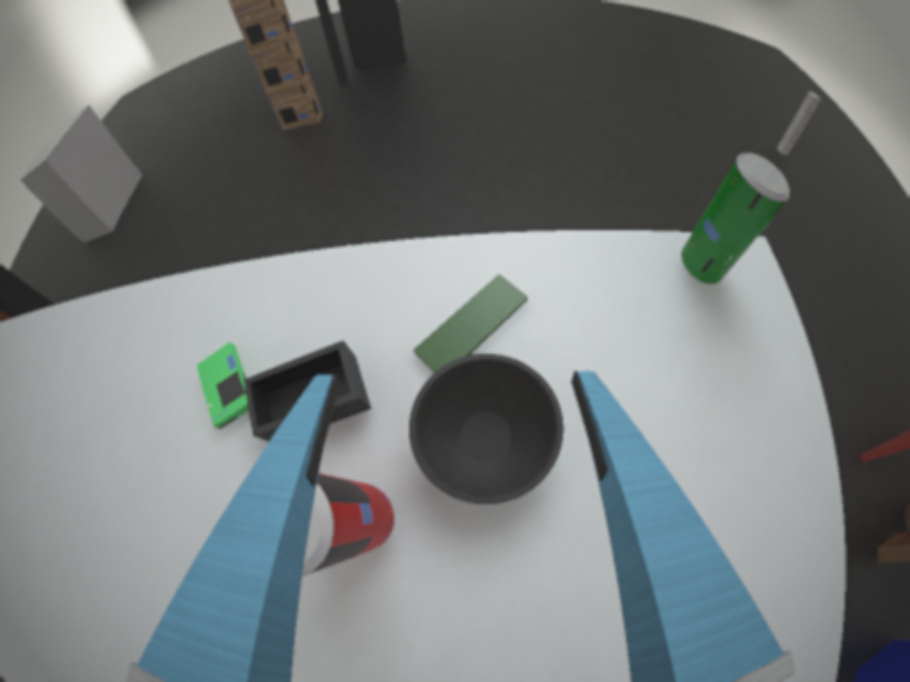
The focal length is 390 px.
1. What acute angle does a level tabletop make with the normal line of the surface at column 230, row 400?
Around 89°
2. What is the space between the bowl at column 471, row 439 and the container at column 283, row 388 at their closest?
Around 41 mm
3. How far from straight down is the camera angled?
Around 24°
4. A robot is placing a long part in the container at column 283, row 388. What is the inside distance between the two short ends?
Around 80 mm
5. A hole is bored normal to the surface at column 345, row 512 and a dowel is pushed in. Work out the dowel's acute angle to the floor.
Around 0°
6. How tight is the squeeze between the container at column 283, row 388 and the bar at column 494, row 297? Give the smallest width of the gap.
Around 47 mm
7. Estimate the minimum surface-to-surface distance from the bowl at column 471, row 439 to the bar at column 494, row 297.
Around 17 mm
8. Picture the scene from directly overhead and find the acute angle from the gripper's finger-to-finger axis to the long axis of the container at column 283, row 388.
Around 20°
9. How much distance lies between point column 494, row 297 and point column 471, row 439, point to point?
Around 120 mm
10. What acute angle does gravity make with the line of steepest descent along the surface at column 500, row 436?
Around 89°
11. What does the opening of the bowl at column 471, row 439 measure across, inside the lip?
Around 93 mm
